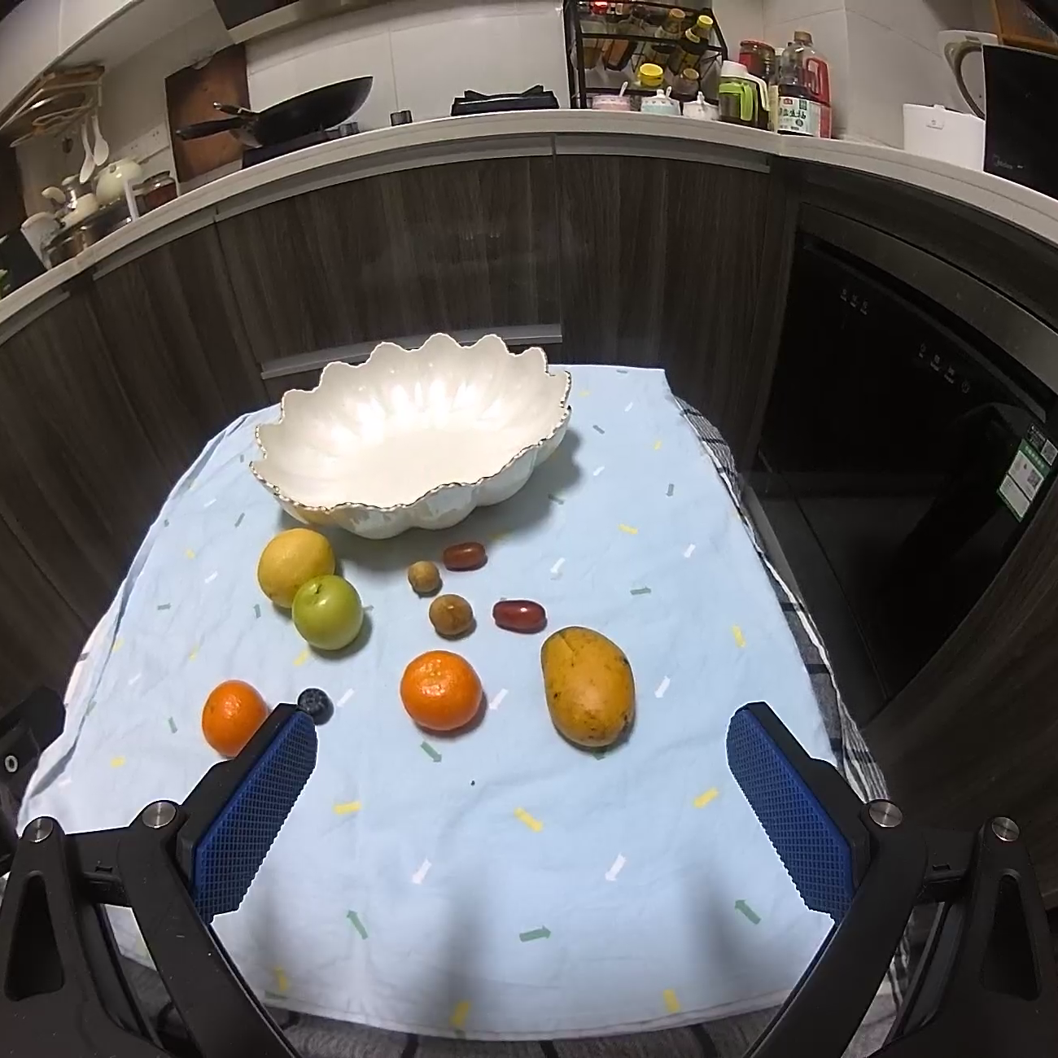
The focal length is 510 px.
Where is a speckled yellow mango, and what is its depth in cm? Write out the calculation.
Pixel: (583, 666)
Opposite edges: (545, 693), (633, 680)
Size in pixels = √((633 − 545)² + (693 − 680)²) = 89 px
Physical size ≈ 4.7 cm
Distance = focal length × physical size / size in pixels = 510 × 4.7 / 89 = 26.9 cm
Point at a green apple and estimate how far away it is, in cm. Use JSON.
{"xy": [325, 608], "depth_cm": 29.5}
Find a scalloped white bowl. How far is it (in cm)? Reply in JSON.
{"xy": [402, 439], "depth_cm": 48.1}
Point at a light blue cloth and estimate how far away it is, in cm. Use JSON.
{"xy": [633, 854], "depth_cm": 21.5}
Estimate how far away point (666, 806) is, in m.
0.231
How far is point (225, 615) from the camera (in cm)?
34.1
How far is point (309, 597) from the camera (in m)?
0.299
